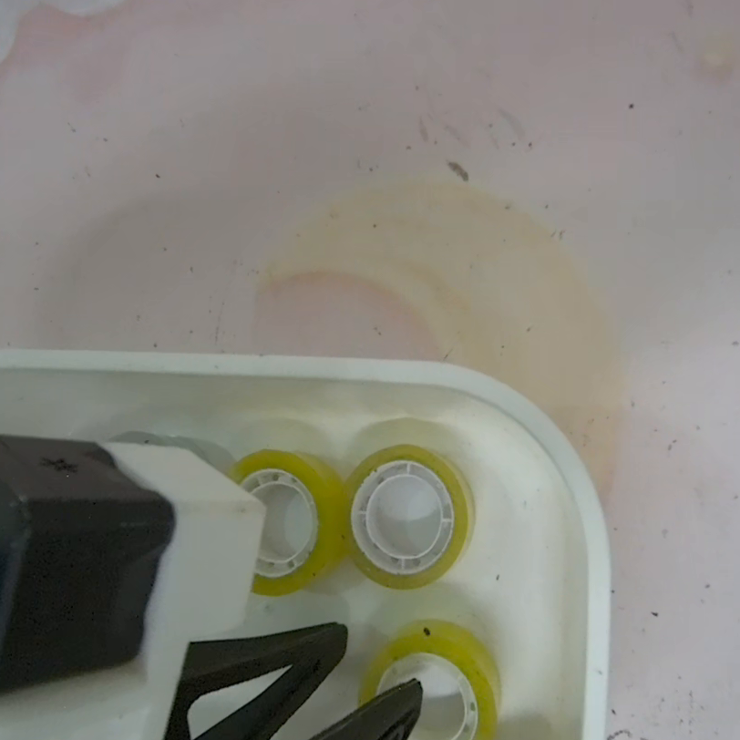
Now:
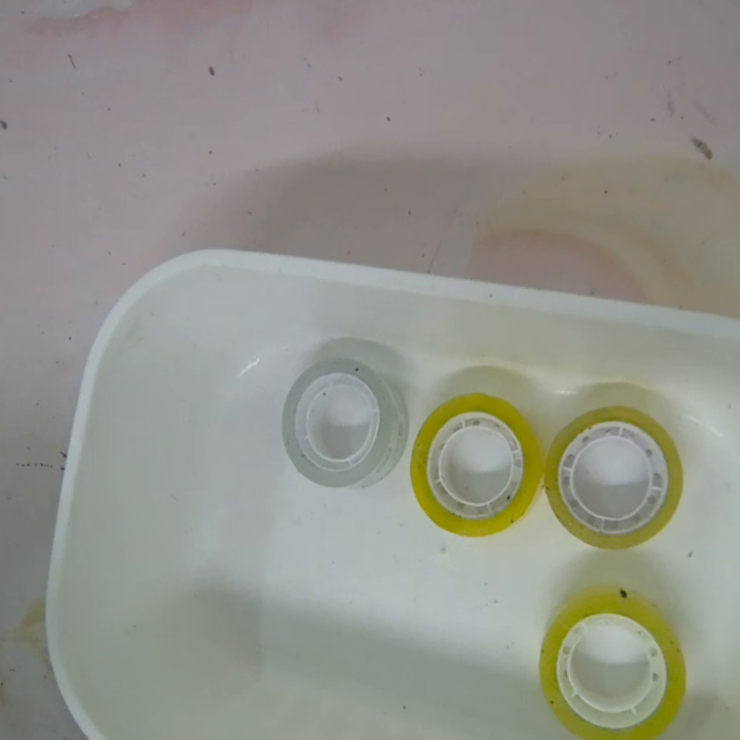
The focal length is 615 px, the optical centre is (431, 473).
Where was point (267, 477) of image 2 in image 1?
hidden
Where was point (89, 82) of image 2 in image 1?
out of view
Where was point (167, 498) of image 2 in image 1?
out of view
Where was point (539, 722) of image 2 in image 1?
out of view
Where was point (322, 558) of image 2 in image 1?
hidden
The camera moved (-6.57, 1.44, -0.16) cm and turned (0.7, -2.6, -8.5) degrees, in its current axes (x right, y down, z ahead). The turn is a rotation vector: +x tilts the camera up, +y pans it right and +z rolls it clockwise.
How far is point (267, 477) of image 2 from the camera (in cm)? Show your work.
Same point in image 1: hidden, so can't triangulate
Depth ~ 26.7 cm
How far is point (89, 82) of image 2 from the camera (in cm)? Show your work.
Same point in image 1: out of view, so can't triangulate
Depth ~ 30.3 cm
